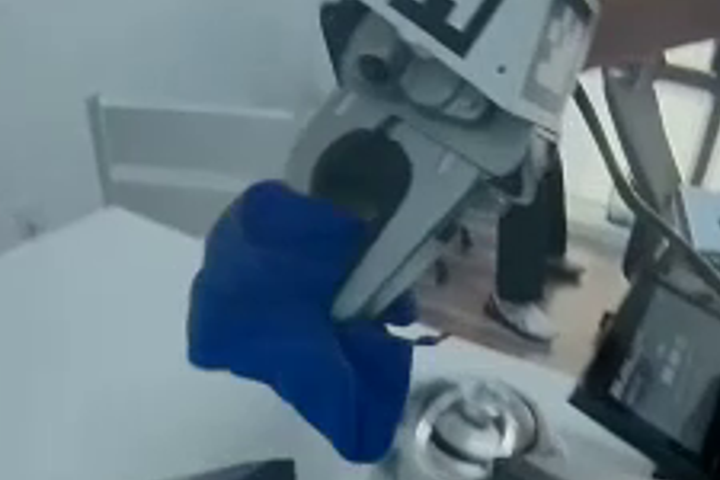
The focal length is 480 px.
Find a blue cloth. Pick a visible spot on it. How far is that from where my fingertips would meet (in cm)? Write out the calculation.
Where the fingertips would meet: at (425, 438), depth: about 11.0 cm
Blue cloth: at (280, 248), depth: about 20.3 cm
Forward = object depth - fingertip depth = 20.3 - 11.0 = 9.3 cm
Right of the fingertips: about -5.6 cm
Down from the fingertips: about -4.0 cm
Distance = sqrt(forward^2 + right^2 + down^2) = sqrt(9.3^2 + (-5.6)^2 + (-4.0)^2) = 11.6 cm
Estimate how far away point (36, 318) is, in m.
0.35
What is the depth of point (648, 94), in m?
1.40
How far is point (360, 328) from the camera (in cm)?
21.8
